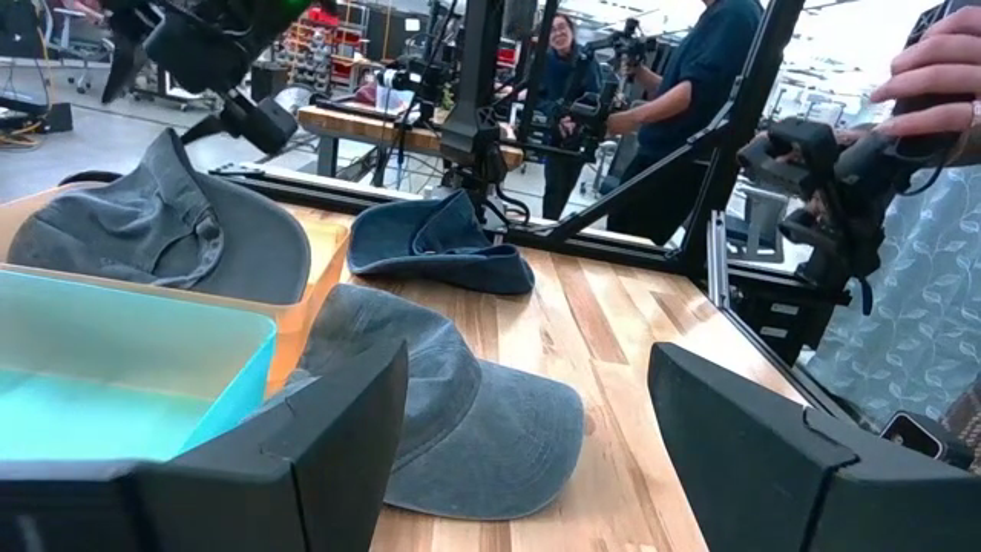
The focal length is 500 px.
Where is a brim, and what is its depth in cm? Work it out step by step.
Pixel: (492, 474)
Edges: (469, 519), (512, 370)
Size in the image = √((512 - 469)² + (519 - 370)²) = 155 px
Physical size ≈ 10.1 cm
Distance from the camera = focal length · physical size / size in the image = 500 · 10.1 / 155 = 32.6 cm
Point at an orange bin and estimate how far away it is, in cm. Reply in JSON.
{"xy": [295, 316], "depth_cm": 35.0}
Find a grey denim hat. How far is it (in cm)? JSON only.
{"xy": [492, 427], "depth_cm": 31.0}
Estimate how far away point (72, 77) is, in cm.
384.2
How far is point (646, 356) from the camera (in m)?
0.53
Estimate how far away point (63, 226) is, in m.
0.41
